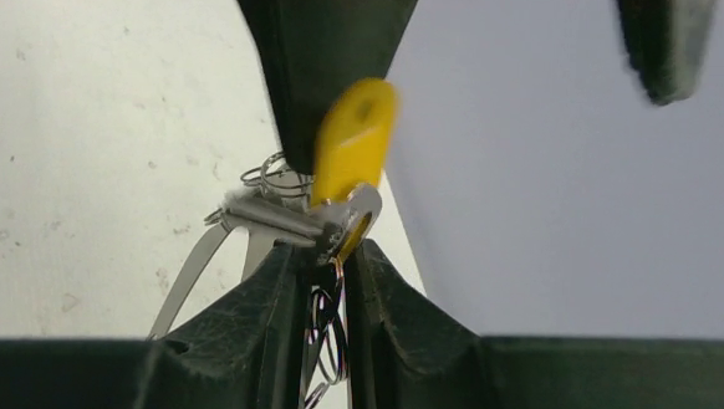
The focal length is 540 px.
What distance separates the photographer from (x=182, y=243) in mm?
447

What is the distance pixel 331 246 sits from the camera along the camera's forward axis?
12.7 centimetres

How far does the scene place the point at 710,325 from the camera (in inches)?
26.37

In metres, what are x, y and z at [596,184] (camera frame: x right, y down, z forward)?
(0.316, -0.028, 0.742)

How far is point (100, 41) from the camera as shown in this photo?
1.472ft

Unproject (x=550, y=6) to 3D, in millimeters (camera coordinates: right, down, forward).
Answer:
(272, -287, 778)

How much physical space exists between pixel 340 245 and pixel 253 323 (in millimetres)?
46

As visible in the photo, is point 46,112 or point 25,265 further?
point 46,112

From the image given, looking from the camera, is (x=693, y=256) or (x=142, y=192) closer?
(x=142, y=192)

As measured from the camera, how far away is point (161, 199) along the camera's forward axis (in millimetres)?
444

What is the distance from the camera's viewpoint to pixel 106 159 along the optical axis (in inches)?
16.14

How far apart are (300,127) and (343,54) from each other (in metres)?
0.022

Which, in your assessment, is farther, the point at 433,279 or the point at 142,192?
the point at 433,279

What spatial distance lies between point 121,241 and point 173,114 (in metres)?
0.148

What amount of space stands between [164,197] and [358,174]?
367mm

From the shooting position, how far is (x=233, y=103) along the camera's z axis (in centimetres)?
58.4

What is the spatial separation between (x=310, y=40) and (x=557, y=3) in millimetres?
770

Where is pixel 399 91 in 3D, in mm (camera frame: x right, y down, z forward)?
(63, -192, 909)

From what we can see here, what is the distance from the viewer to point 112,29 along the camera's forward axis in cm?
46.6

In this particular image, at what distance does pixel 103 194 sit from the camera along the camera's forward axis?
39.7 centimetres

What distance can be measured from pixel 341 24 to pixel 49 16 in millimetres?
401

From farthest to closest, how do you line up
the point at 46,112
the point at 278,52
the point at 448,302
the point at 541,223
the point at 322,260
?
the point at 448,302 > the point at 541,223 > the point at 46,112 > the point at 322,260 > the point at 278,52

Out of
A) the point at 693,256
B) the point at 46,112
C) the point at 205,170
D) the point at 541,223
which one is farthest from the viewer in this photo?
the point at 541,223
